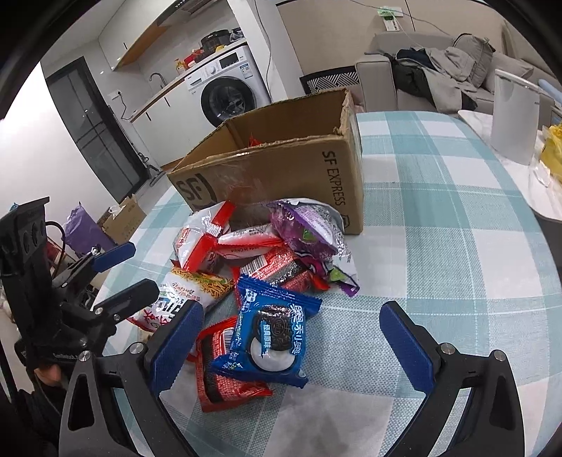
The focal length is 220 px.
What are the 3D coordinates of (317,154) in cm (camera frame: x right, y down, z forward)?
(2.0, -6.9, 15.7)

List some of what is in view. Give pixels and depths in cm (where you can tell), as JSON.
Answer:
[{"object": "purple packet", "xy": [306, 229]}, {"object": "red packet", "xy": [220, 389], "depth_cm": 12.8}, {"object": "white canister", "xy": [513, 116]}, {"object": "blue sandwich-cookie packet", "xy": [274, 334], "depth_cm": 14.1}, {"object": "open cardboard box", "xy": [281, 169], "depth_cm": 17.9}]

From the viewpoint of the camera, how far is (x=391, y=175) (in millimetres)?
267

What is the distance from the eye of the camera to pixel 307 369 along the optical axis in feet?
0.491

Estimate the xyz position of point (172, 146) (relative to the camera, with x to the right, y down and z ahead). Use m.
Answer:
(-1.450, -1.189, 2.164)

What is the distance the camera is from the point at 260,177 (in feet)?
0.636

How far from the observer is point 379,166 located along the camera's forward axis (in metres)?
0.289

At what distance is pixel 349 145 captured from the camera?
0.147 m

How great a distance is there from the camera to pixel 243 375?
12.9cm

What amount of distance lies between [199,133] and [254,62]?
99.7 cm

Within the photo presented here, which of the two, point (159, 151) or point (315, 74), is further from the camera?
point (159, 151)

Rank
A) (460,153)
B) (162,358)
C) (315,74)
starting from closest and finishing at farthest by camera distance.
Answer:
(162,358), (460,153), (315,74)

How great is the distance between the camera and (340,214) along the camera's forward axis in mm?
202

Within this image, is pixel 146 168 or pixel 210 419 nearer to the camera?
pixel 210 419

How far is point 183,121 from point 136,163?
1.007 meters

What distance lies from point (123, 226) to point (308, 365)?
171.8 centimetres

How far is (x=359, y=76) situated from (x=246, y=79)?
95.7 cm

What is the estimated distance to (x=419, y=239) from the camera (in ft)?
0.632
